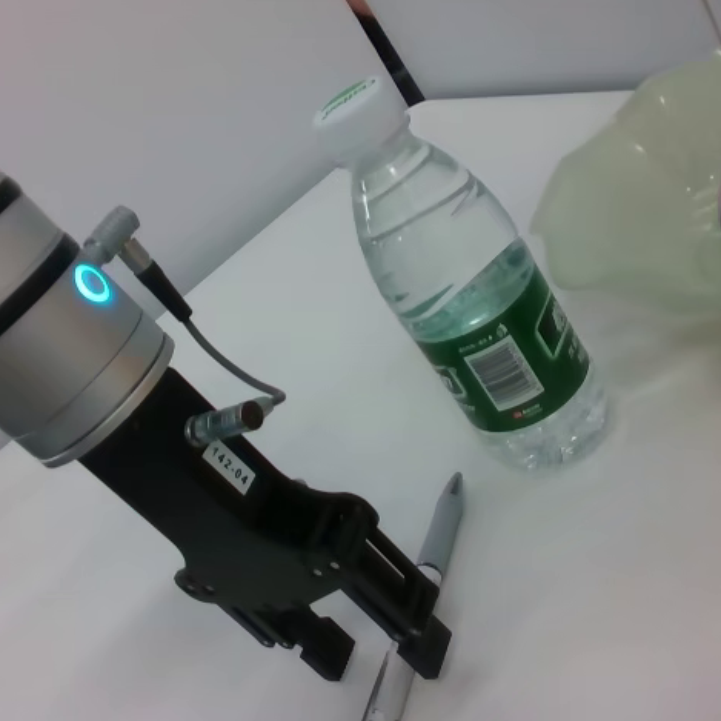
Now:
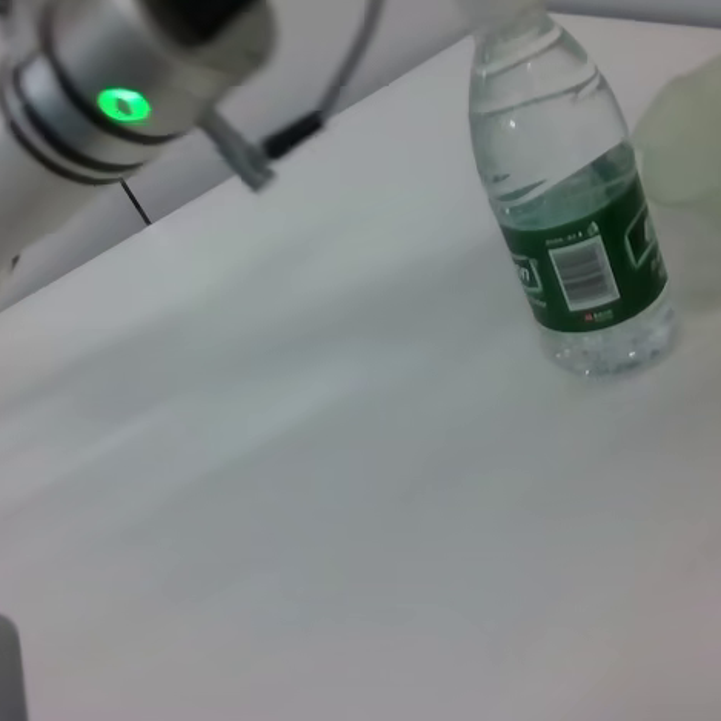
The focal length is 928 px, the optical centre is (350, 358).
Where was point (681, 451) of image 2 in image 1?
[635, 537]
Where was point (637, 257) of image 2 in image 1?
[552, 348]
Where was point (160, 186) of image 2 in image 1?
hidden
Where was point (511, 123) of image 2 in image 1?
[400, 241]
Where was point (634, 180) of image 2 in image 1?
[533, 276]
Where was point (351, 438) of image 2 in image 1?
hidden
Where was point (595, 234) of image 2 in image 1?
[505, 335]
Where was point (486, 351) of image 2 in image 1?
[433, 457]
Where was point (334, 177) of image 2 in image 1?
[268, 296]
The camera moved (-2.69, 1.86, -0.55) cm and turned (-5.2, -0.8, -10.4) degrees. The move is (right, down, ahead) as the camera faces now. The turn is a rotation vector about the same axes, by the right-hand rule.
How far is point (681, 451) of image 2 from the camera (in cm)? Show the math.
Match in image 1: (635, 537)
Lens distortion: small
Corrected for the turn = (635, 537) rotated by (5.2, 0.8, 10.4) degrees = (616, 501)
Parallax in x = 616 - 681 = -65 px
Pixels from centre = 616 - 350 = 266 px
Depth = (focal length * move right - pixels from centre * move ahead) / parallax = (928 * (-2.69) - 266 * (-0.55)) / (-65) = (-2496.32 - (-146.3)) / (-65) = -2350.02 / (-65) = 36.2 cm
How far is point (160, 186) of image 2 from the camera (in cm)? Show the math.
Match in image 1: hidden, so can't triangulate
Estimated depth ~ 86.4 cm
